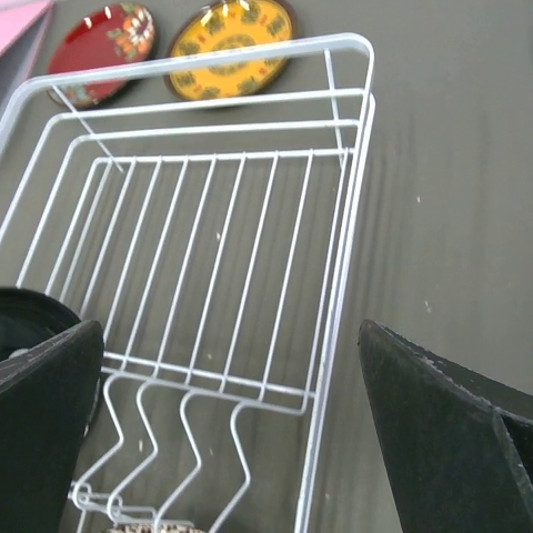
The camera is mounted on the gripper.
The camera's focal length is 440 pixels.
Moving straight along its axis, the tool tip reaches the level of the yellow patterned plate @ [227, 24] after 438 mm.
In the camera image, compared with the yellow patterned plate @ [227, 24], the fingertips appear lower.
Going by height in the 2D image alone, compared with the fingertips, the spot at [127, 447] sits lower.
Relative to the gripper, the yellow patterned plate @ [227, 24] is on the left.
